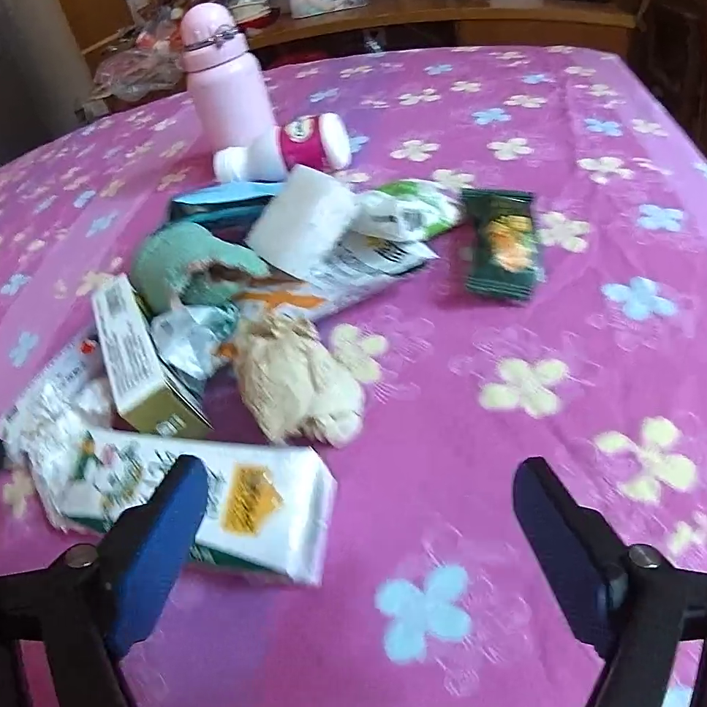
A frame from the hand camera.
Prompt: To push the brown paper ball at (x=300, y=385) toward the green snack packet at (x=501, y=246), which side of the brown paper ball at (x=300, y=385) does my hand go on, right or left, from the camera's view?
Response: left

Prompt: To bring the camera into contact with one of the brown paper ball at (x=300, y=385) or the toppled yoghurt bottle at (x=304, y=148), which needs more travel?
Response: the toppled yoghurt bottle

Prompt: If this image were projected onto a see-through screen, is the green snack packet at (x=501, y=246) on the left or right for viewers behind the screen?
Response: left

